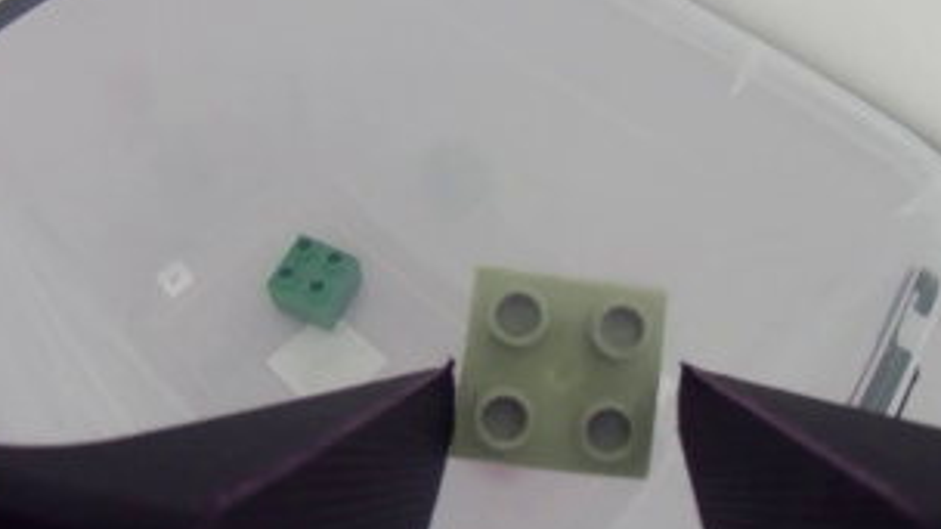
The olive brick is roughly 0.035 metres across.
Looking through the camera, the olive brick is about 0.127 metres away.
